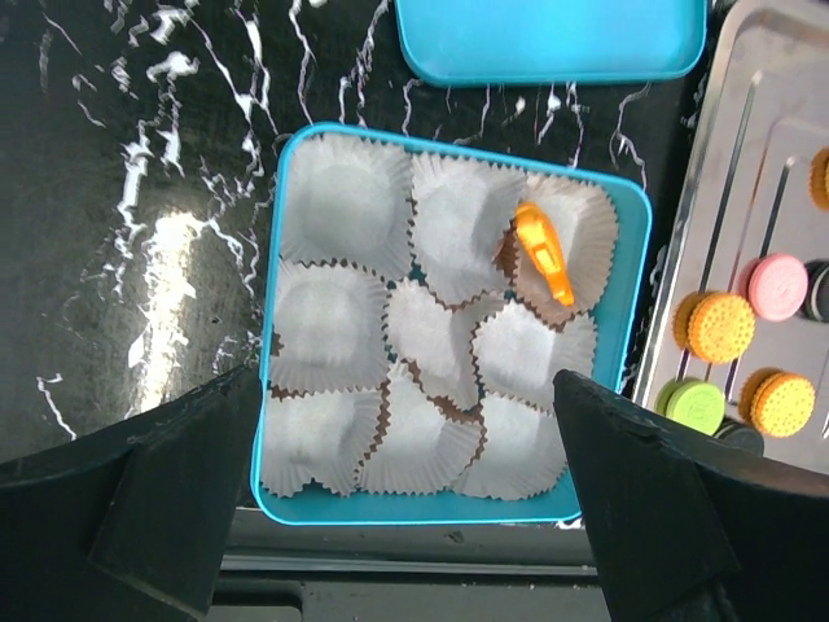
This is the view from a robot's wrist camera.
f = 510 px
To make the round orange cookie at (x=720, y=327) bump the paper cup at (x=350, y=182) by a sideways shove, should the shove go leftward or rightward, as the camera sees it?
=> leftward
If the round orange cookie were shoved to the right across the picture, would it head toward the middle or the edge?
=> the edge
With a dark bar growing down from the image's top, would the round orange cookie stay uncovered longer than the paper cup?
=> yes
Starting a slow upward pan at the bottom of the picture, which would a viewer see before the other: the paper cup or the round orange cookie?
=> the round orange cookie
